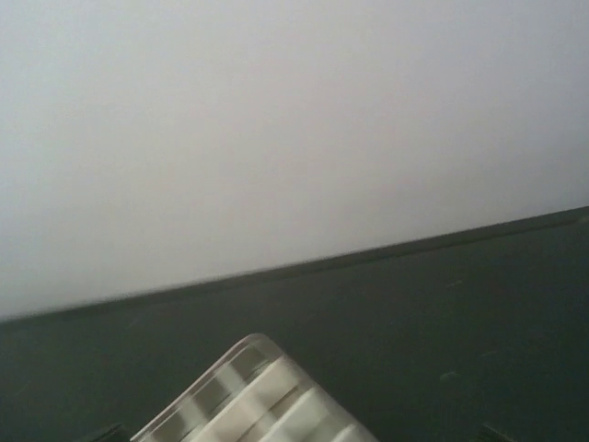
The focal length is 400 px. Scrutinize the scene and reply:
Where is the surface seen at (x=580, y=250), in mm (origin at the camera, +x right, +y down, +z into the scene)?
(309, 31, 426)

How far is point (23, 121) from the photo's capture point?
437mm

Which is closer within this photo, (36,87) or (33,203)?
(36,87)

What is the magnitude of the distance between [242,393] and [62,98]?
0.352 m

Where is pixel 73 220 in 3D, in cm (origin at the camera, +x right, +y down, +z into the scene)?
(-29.3, -0.1, 52.6)

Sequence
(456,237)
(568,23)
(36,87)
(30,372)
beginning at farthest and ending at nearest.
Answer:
(30,372)
(456,237)
(36,87)
(568,23)

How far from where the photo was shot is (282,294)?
19.87 inches

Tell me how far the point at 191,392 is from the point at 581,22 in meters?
0.493

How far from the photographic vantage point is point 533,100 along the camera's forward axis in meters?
0.403

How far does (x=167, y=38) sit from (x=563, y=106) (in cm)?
40.2

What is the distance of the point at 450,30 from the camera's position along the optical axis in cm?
36.4

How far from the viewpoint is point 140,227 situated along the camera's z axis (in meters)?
0.530

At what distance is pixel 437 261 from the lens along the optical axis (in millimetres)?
471

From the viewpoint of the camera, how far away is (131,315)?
559 mm

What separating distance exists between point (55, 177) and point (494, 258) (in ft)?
1.734

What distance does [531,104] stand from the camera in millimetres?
405

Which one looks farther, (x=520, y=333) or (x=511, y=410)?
(x=520, y=333)

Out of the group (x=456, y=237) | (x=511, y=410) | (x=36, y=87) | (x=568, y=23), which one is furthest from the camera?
(x=456, y=237)

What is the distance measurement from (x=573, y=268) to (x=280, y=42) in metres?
0.377

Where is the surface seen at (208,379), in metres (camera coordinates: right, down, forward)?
(-0.083, 0.153, 0.382)

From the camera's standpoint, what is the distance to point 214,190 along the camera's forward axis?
487 mm

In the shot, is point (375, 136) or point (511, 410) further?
point (375, 136)

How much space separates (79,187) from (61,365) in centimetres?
23.9
